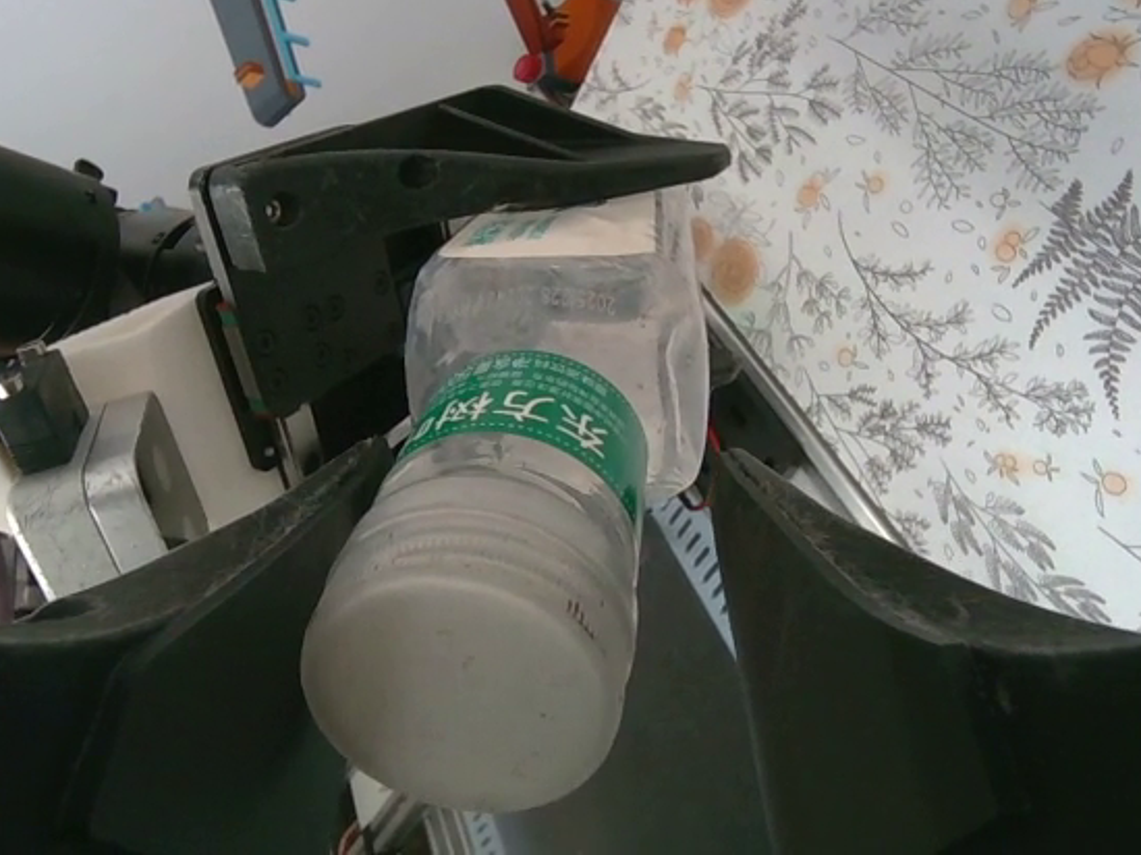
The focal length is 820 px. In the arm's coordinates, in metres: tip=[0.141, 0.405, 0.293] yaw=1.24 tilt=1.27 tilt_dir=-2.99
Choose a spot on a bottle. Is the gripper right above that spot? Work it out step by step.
Bottle: at (554, 306)
Spot straight below the gripper: (662, 460)
Offset right in the image: about -0.002 m
Offset up in the image: about 0.029 m
Image right, in the arm's axes = (cos(yaw), sin(yaw)) = (cos(1.24), sin(1.24)) = (0.325, 0.946)
Image up, in the arm's axes = (-sin(yaw), cos(yaw)) = (-0.946, 0.325)
Move = offset right * image right + offset up * image up = -0.002 * (0.325, 0.946) + 0.029 * (-0.946, 0.325) = (-0.028, 0.008) m
Goal = tip + move = (0.141, 0.405) + (-0.028, 0.008) = (0.113, 0.413) m
Length of the move = sqrt((-0.028)^2 + 0.008^2) = 0.029 m
Lined up (within 0.02 m)? 0.029 >= 0.02, so no
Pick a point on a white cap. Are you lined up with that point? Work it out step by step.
White cap: at (484, 658)
Spot straight below the gripper: (662, 460)
Offset right in the image: about 0.045 m, after correcting for the viewing angle (in raw pixels, the point is left of the landing spot)
Offset up in the image: about -0.023 m
Image right, in the arm's axes = (cos(yaw), sin(yaw)) = (cos(1.24), sin(1.24)) = (0.325, 0.946)
Image up, in the arm's axes = (-sin(yaw), cos(yaw)) = (-0.946, 0.325)
Move = offset right * image right + offset up * image up = 0.045 * (0.325, 0.946) + (-0.023) * (-0.946, 0.325) = (0.036, 0.035) m
Goal = tip + move = (0.141, 0.405) + (0.036, 0.035) = (0.177, 0.440) m
Length of the move = sqrt(0.036^2 + 0.035^2) = 0.050 m
Lined up (within 0.02 m)? 0.050 >= 0.02, so no
